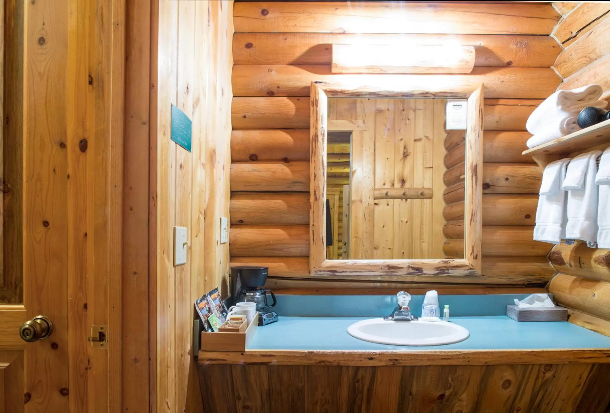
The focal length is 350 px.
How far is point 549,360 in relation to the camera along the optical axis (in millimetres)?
1323

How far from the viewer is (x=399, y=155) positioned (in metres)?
1.91

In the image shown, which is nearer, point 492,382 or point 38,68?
point 38,68

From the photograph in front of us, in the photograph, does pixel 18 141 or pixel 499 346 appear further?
pixel 499 346

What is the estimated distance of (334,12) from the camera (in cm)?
191

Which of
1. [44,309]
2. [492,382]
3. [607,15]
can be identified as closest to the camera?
[44,309]

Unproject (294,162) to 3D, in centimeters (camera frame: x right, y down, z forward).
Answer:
(-6, -24, 193)

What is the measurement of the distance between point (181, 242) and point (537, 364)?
4.61ft

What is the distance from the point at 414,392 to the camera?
138 centimetres

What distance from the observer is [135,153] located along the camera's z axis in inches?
38.7

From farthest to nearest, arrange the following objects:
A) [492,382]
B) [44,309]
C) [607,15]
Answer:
[607,15]
[492,382]
[44,309]

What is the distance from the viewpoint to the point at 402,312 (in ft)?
5.61

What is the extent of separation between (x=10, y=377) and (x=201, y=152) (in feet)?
3.03

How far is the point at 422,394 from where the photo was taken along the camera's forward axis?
138cm

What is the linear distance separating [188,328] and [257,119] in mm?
1141

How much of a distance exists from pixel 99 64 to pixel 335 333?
1317 millimetres

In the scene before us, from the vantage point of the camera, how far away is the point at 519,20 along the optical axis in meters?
1.92

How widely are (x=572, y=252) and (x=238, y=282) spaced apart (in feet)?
5.50

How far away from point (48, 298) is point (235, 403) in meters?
0.81

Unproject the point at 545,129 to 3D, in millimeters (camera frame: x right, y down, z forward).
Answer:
(1117, -356, 1626)

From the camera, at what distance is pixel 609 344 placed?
1.40m

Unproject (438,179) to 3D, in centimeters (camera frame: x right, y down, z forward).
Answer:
(73, -15, 191)

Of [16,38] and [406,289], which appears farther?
[406,289]
